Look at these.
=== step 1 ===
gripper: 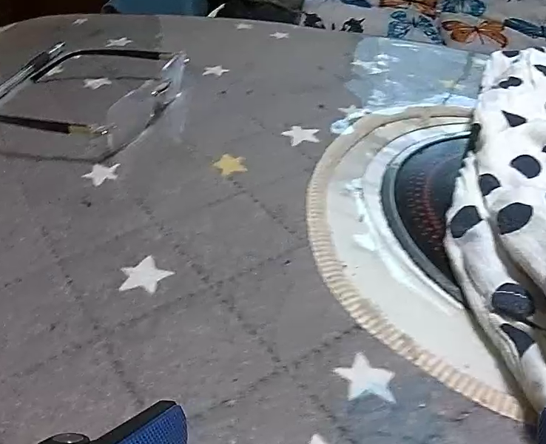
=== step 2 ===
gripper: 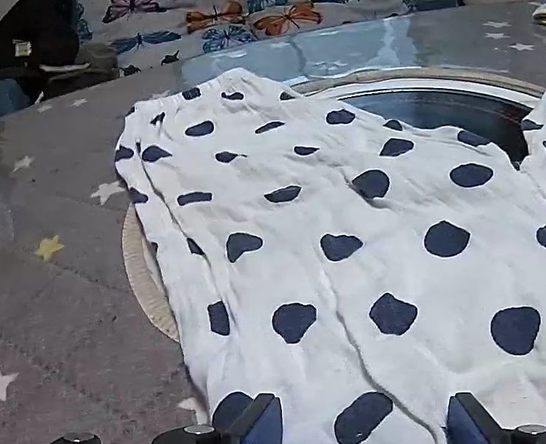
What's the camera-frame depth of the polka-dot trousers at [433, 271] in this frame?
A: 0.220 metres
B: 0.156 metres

A: 0.220 metres

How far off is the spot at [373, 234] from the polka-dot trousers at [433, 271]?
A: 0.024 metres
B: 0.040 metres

B: 0.040 metres

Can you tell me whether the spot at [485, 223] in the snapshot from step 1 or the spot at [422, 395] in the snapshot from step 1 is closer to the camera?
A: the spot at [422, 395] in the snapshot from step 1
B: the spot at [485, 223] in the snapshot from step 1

A: the spot at [422, 395] in the snapshot from step 1

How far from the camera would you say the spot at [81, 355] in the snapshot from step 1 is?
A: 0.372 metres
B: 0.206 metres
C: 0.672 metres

B: 0.206 metres

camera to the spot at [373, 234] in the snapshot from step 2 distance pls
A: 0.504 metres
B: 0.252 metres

B: 0.252 metres

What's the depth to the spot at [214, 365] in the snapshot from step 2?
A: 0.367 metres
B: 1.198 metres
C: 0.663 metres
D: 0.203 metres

D: 0.203 metres

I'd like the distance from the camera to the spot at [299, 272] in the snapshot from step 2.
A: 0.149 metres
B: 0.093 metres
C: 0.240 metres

C: 0.240 metres

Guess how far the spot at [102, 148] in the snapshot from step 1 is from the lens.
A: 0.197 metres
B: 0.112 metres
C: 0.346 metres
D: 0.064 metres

C: 0.346 metres

